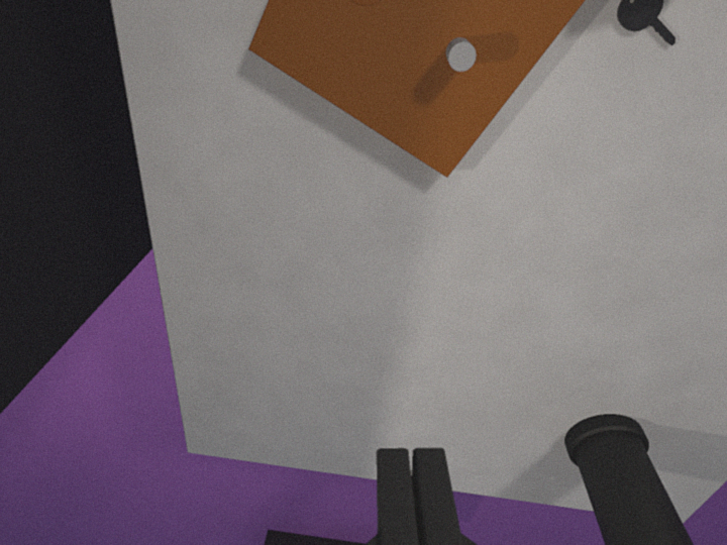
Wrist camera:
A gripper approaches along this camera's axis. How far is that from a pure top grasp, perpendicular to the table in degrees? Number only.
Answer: 34
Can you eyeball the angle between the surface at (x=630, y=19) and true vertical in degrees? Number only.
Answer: 90
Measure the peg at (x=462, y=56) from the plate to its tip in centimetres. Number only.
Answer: 2.4
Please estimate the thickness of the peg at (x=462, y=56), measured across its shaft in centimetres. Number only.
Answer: 1.7
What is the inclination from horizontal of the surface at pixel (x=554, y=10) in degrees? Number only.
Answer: 0
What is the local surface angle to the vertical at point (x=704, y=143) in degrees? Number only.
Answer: 90
